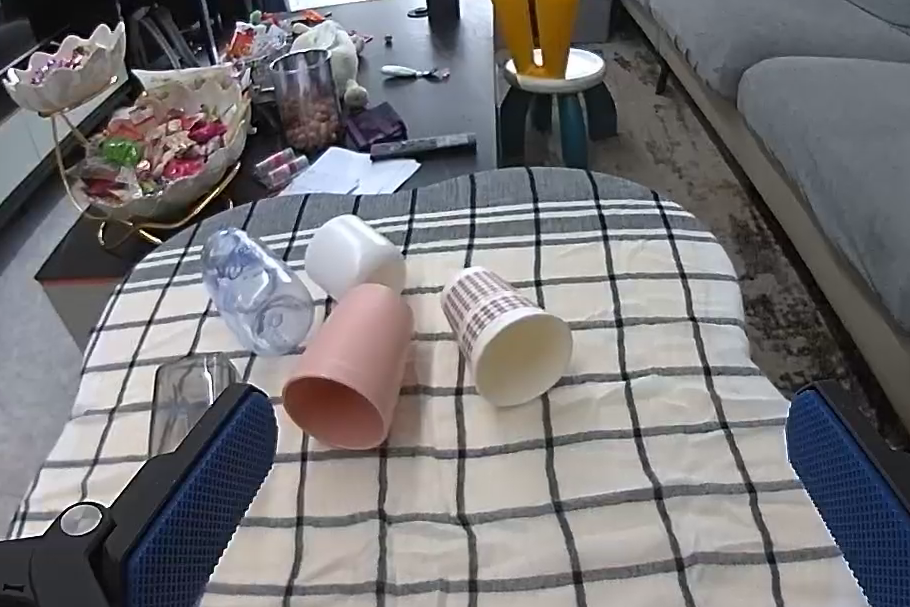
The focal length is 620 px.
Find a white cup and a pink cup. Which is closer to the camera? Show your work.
White cup: pixel (347, 252), depth ≈ 47.0 cm
Pink cup: pixel (358, 406), depth ≈ 38.6 cm
Depths: 38.6 < 47.0
Closer: pink cup
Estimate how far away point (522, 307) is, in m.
0.402
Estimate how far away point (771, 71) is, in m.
1.115
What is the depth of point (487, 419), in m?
0.406
